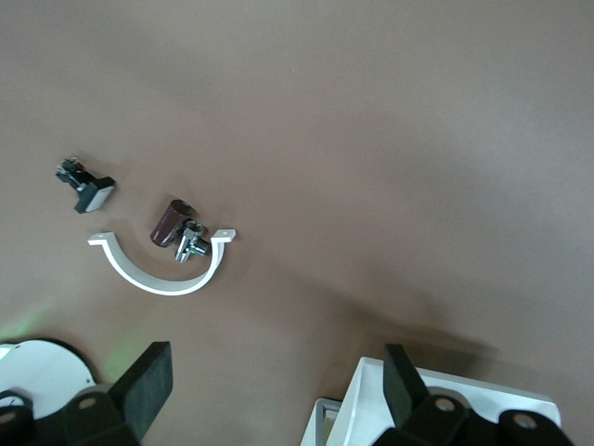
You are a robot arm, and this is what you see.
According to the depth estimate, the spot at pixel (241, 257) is 493 mm from the camera.
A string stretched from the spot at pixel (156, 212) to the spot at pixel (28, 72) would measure 210 mm.
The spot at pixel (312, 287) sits 505 mm from the camera.
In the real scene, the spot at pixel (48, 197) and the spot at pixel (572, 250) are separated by 683 mm, point to point.
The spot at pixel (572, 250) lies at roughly 447 mm from the camera.
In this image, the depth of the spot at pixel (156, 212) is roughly 475 mm.
